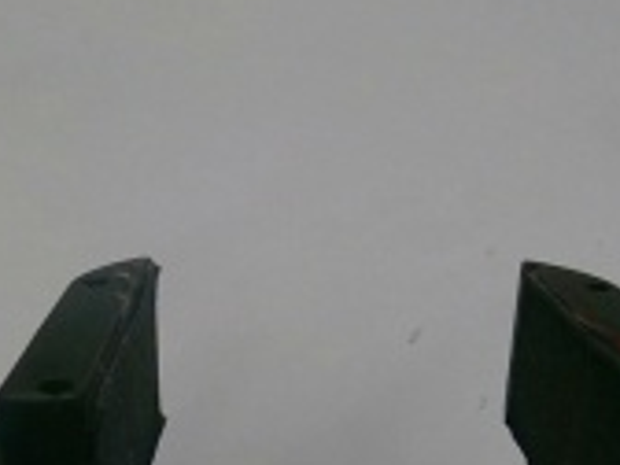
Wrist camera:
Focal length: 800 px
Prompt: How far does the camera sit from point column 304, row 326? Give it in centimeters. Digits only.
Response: 19.1

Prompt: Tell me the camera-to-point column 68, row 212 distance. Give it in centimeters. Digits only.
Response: 20.9

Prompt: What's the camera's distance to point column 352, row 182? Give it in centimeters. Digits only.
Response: 22.7

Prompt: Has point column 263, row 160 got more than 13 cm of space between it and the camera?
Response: Yes.

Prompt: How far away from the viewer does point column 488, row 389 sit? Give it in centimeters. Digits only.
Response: 18.4

